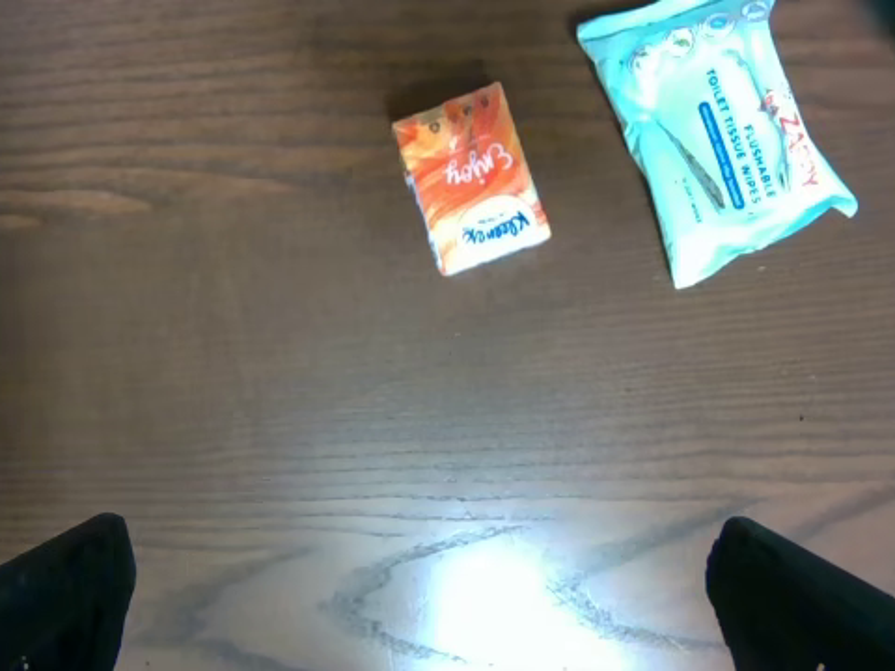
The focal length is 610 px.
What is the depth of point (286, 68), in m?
0.306
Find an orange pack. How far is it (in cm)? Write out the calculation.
Position in the image: (468, 178)
Opposite edges: (444, 104), (498, 258)
Size in pixels = sqrt((498 - 444)^2 + (258 - 104)^2) = 163 px
Physical size: about 7.4 cm
Distance = focal length * physical size / size in pixels = 610 * 7.4 / 163 = 27.7 cm
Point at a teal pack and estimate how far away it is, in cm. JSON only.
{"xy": [724, 146], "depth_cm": 28.5}
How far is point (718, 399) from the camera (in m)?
0.297
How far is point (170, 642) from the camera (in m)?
0.317
